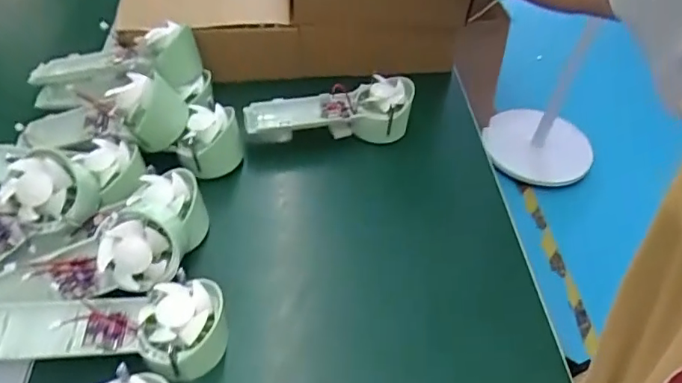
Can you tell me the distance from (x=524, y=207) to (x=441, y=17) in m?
1.131

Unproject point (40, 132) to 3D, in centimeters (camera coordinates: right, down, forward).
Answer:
(-30.0, -5.9, 53.0)

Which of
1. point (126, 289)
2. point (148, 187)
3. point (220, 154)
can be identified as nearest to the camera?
point (126, 289)

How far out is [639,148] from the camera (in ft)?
5.090

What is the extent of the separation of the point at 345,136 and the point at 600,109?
117.3cm

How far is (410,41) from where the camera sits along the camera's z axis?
1.965ft

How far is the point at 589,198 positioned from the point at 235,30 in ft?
4.484

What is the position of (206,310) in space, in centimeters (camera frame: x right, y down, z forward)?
(-9.3, 8.3, 36.9)

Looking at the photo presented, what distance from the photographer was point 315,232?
537mm

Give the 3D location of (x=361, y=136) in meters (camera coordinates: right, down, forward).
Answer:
(0.022, -0.060, 0.572)

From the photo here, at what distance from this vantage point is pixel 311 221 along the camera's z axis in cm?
54.1

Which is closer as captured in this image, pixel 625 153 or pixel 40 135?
pixel 40 135

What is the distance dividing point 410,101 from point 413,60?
13.7cm

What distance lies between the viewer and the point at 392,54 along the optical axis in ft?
2.084

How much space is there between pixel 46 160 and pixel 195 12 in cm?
40.5

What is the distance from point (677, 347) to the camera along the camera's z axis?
0.283m

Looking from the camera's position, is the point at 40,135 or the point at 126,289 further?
the point at 40,135

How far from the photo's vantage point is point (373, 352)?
20.80 inches

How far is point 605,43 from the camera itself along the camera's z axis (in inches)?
50.98

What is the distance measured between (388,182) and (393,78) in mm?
116

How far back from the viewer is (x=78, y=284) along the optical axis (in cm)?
39.1

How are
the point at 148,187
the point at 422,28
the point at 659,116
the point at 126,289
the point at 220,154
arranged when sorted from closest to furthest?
the point at 126,289 < the point at 148,187 < the point at 220,154 < the point at 422,28 < the point at 659,116

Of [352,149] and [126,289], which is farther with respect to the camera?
[352,149]
